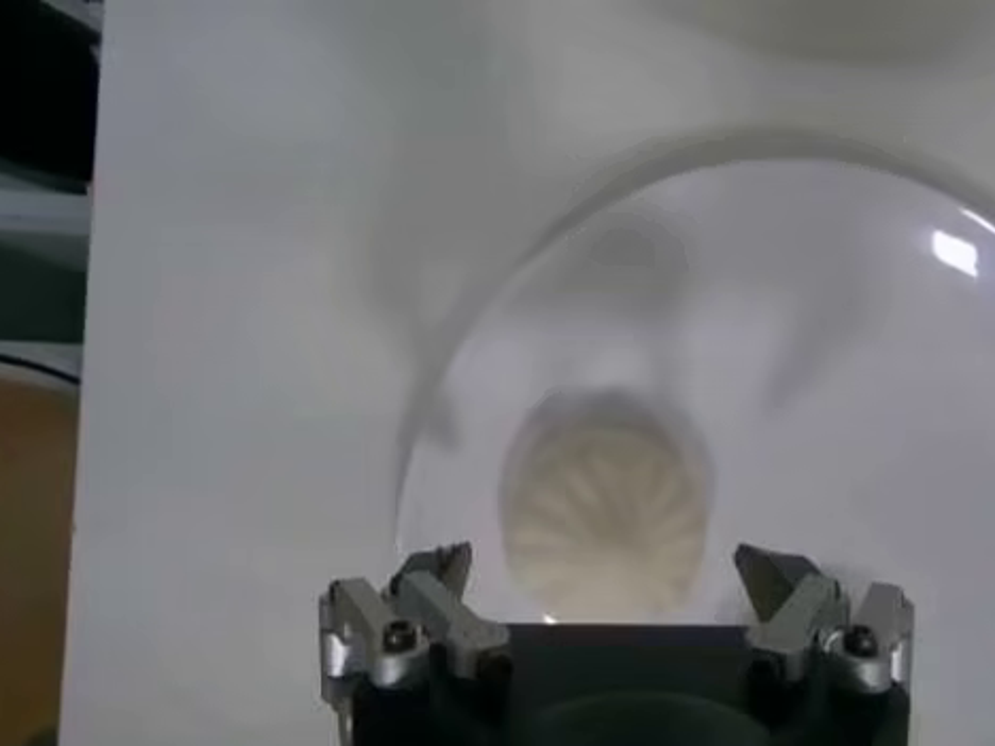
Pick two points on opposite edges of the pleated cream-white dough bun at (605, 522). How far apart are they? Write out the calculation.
Actual span: about 8.3 cm
Edges: (502, 522), (704, 522)
Span in the image = 704 - 502 = 202 px
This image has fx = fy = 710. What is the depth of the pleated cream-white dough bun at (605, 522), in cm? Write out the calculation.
Distance from the camera = focal length * actual span / span in the image = 710 * 8.3 / 202 = 29.2 cm
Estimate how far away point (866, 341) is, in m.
0.30
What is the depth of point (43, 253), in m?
0.81
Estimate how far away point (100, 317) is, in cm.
28.2
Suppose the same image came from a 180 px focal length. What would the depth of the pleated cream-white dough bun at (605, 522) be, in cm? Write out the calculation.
Distance from the camera = focal length * actual span / span in the image = 180 * 8.3 / 202 = 7.4 cm
